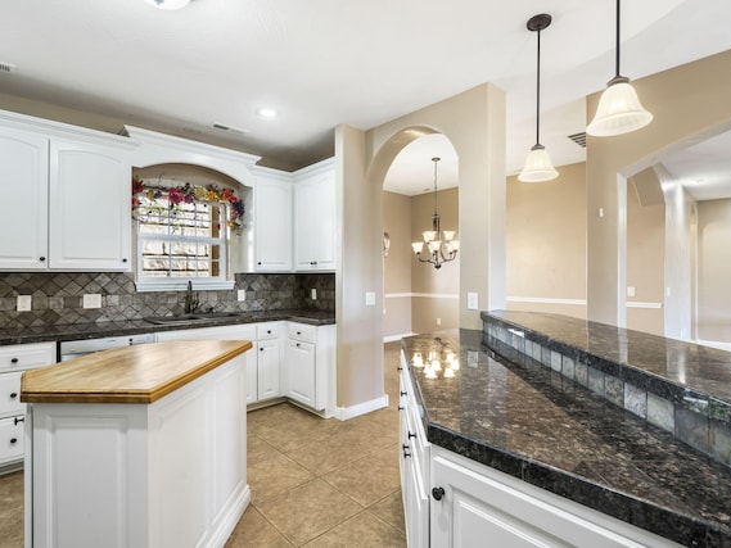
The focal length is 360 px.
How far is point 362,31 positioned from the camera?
2078 mm

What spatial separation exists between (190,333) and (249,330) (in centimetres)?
52

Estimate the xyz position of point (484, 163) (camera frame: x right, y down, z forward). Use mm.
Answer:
(855, -790, 2551)

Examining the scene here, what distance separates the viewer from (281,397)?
148 inches

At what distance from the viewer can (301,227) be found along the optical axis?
3.94m

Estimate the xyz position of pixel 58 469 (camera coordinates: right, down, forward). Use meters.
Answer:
(-1.08, 0.69, 1.28)

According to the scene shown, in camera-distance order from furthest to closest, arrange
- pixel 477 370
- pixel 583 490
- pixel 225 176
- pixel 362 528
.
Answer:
pixel 225 176 > pixel 362 528 > pixel 477 370 > pixel 583 490

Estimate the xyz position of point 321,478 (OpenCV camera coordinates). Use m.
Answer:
(-0.29, 1.37, 2.41)

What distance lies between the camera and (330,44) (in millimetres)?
2196

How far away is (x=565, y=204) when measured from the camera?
5.47m

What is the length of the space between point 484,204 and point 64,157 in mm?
3194

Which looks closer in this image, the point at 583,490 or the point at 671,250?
the point at 583,490

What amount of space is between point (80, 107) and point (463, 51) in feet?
10.2

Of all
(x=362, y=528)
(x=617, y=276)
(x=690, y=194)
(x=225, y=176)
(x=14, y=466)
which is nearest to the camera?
(x=362, y=528)

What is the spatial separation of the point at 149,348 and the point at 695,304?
9.09 metres

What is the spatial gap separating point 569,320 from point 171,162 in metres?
3.47

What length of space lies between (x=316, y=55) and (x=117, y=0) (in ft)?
3.46

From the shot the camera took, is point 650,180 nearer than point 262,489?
No

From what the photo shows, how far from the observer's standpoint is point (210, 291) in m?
3.85

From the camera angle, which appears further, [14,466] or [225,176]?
[225,176]

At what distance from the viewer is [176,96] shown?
2.87 meters

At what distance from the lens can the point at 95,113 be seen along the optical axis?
317cm

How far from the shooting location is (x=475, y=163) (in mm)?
2603
